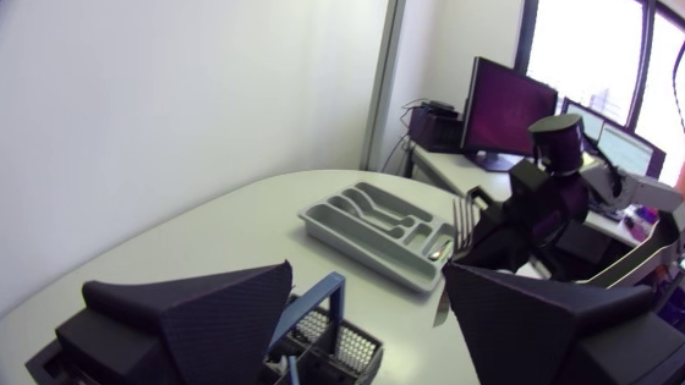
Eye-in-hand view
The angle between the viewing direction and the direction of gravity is 62 degrees.
